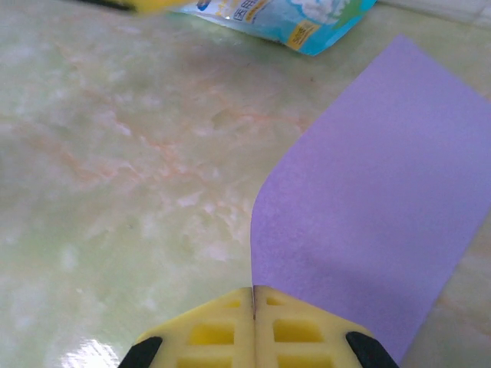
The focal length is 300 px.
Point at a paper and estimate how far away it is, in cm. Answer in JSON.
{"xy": [370, 210], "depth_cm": 16.5}
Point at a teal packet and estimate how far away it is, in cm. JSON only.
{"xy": [308, 26], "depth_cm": 21.9}
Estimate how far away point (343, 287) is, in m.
0.149
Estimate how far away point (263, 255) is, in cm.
16.3
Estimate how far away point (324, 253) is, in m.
0.158
